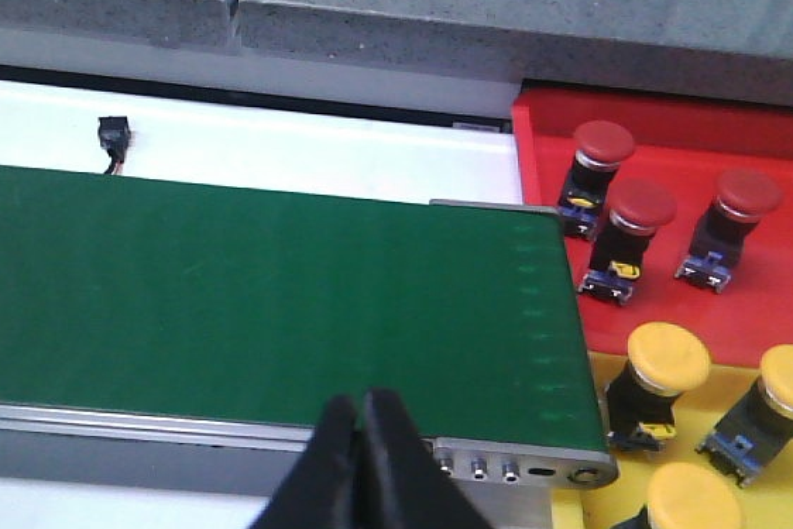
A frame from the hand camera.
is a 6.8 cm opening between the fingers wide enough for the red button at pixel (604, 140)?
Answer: Yes
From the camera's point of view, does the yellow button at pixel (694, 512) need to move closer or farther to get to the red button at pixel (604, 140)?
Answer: farther
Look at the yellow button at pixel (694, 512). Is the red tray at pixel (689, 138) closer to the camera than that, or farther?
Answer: farther
